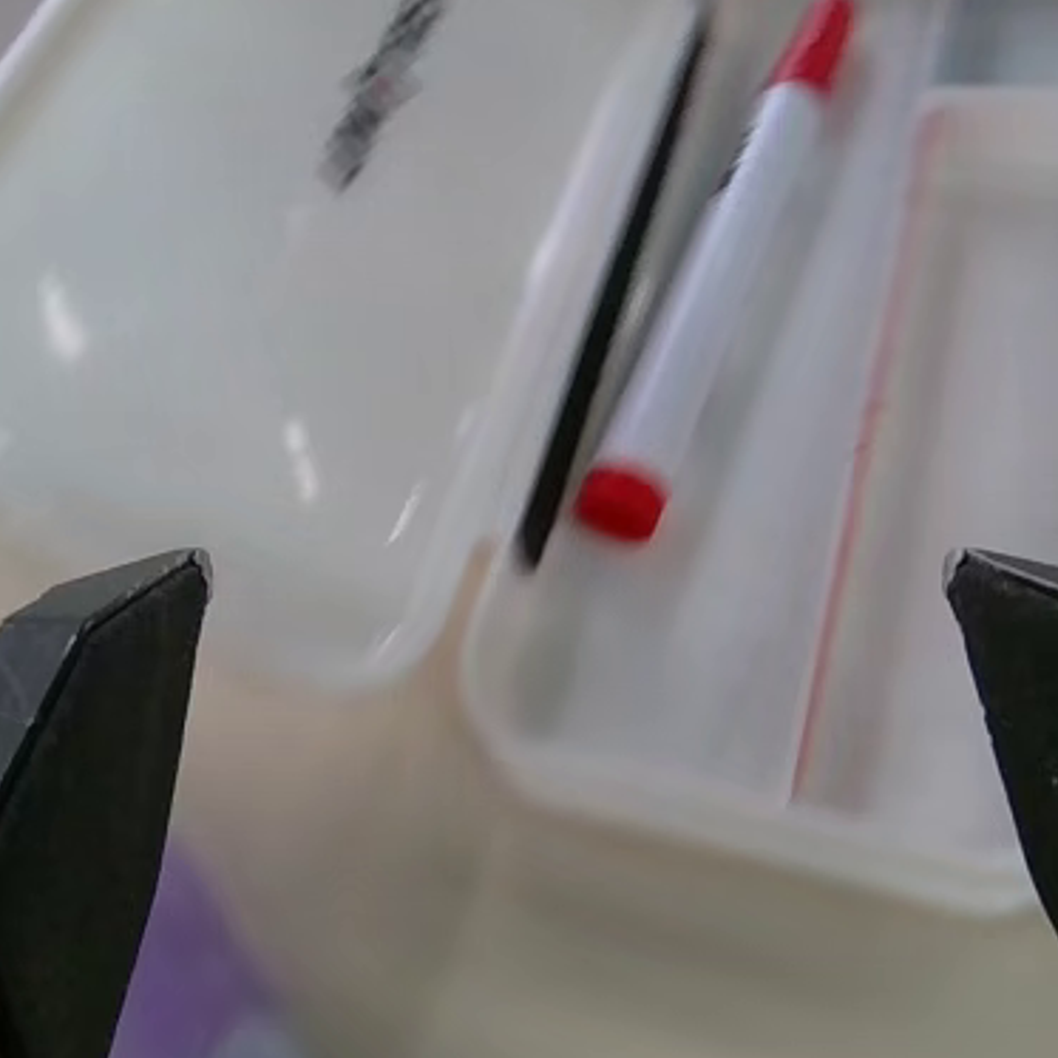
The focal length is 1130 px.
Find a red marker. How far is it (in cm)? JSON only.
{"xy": [625, 489], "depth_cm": 17.7}
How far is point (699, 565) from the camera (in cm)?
17.4
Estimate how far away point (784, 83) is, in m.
0.210
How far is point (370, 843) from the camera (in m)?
0.166
